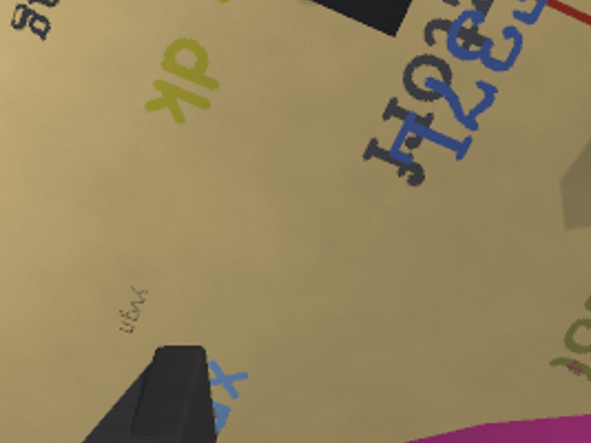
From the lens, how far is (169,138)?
0.45 meters

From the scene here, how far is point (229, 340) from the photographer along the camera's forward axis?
48.5 cm

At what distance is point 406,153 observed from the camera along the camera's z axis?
444mm

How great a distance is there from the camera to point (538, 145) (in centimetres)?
43.9
